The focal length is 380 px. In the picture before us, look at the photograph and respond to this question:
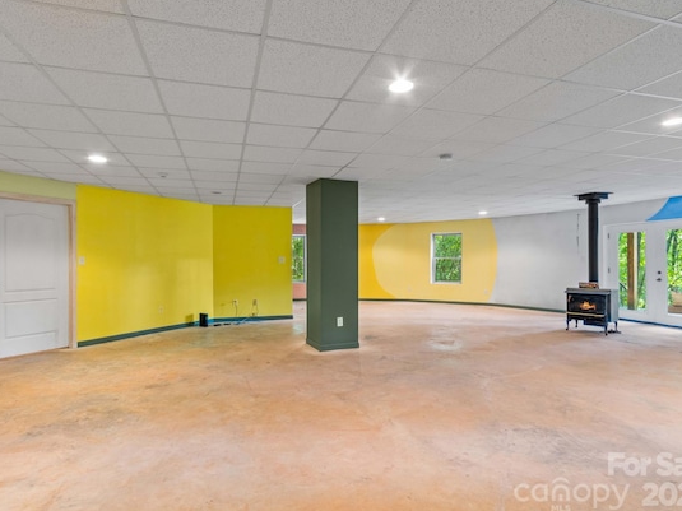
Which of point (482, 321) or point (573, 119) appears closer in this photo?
point (573, 119)

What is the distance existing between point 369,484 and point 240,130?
2926 millimetres

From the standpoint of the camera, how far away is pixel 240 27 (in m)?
1.90

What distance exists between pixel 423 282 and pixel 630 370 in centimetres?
710

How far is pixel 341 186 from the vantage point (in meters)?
5.45

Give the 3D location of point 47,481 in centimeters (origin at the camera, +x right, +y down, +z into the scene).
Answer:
(-175, 134, 221)

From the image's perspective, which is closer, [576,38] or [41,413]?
[576,38]

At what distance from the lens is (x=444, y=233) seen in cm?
1142

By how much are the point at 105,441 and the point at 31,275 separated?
3706mm

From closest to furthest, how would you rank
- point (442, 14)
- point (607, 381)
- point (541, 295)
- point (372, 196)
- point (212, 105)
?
point (442, 14), point (212, 105), point (607, 381), point (372, 196), point (541, 295)

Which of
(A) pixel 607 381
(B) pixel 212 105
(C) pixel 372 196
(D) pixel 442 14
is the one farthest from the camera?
(C) pixel 372 196

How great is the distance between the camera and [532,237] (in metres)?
9.96

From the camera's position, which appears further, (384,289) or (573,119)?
(384,289)

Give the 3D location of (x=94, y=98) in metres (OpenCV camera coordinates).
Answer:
(-1.77, -1.13, 2.67)

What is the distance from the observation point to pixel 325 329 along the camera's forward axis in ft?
17.7

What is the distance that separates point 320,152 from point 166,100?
171 centimetres

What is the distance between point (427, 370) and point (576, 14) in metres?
3.65

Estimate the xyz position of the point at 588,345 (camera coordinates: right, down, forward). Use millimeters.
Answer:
(3777, 1384, 5902)

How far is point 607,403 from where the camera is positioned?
3.51 metres

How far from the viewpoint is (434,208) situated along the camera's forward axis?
8.60 meters

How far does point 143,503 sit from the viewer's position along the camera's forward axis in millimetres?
2024

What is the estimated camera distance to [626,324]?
7.76 m

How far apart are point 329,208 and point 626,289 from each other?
686cm
